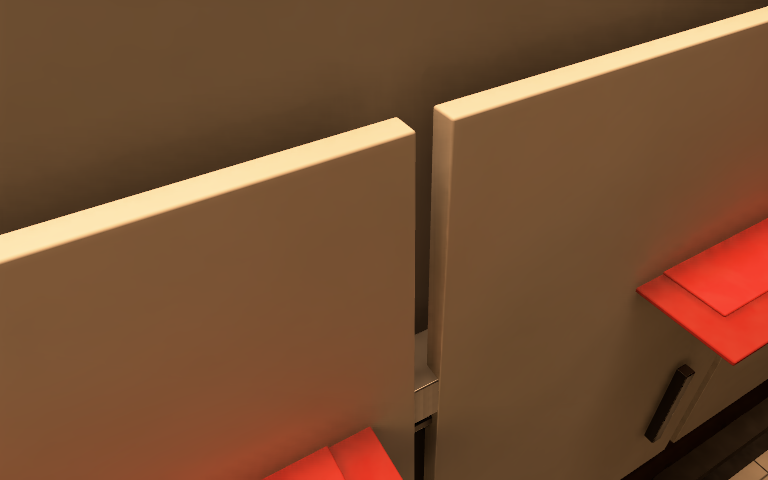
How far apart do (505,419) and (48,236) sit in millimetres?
498

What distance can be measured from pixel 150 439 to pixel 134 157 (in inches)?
6.97

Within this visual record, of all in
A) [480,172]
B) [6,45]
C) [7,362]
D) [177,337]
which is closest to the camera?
[6,45]

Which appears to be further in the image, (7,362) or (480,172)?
(480,172)

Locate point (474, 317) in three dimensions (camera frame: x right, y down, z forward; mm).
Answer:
(75, 64, 459)

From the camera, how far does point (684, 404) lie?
95.6 cm

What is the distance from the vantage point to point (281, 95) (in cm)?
32.4

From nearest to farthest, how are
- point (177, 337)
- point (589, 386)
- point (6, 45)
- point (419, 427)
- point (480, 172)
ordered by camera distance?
point (6, 45) < point (177, 337) < point (480, 172) < point (419, 427) < point (589, 386)

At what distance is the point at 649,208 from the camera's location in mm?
504

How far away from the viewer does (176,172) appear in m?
0.32

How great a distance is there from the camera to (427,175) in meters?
0.42

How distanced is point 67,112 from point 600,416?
0.74m

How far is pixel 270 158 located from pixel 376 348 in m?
0.18

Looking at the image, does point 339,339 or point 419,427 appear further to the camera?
point 419,427

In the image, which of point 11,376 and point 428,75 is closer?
point 11,376

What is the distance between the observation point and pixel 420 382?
19.22 inches

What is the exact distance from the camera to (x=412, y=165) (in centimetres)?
33.0

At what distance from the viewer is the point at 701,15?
18.78 inches

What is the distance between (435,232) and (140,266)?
199 mm

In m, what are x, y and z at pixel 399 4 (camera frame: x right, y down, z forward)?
(0.009, -0.140, 0.329)

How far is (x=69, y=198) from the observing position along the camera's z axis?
0.30m

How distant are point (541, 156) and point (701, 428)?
1.66 meters

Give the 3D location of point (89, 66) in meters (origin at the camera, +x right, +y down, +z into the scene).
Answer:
(-0.142, -0.083, 0.266)
